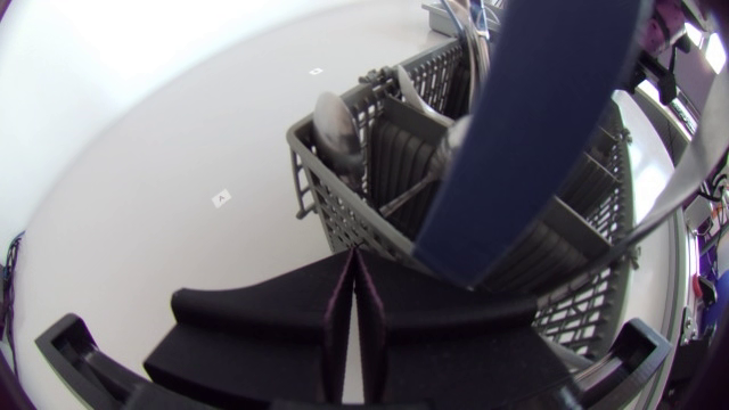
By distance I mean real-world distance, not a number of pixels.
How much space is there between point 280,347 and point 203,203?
22.9 cm

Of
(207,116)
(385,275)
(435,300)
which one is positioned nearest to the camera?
(435,300)

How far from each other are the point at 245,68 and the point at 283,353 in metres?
0.454

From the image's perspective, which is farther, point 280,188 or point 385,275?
point 280,188

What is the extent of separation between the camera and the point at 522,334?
36 mm

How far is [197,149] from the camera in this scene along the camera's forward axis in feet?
0.884

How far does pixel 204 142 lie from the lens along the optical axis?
275 mm

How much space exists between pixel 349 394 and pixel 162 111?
18.22 inches

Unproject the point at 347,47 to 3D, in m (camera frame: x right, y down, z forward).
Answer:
(-0.010, -0.244, 0.409)

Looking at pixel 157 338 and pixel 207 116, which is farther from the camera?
pixel 207 116

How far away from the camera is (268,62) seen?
0.391 m

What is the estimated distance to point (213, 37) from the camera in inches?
16.75

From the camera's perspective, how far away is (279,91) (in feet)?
1.078

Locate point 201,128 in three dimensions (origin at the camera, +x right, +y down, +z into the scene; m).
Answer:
(-0.203, -0.077, 0.294)

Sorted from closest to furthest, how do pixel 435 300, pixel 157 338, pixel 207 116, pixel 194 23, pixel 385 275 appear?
pixel 435 300 < pixel 385 275 < pixel 157 338 < pixel 207 116 < pixel 194 23

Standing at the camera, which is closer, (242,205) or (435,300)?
(435,300)

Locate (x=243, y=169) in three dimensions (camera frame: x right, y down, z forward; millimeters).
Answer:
(-113, -17, 247)

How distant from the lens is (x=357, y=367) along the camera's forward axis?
0.458 feet

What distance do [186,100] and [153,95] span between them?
139 millimetres

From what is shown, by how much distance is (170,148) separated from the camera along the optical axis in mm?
275

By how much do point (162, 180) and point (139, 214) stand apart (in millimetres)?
50

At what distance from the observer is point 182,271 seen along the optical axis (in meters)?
0.180

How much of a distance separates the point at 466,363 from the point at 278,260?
0.177 metres
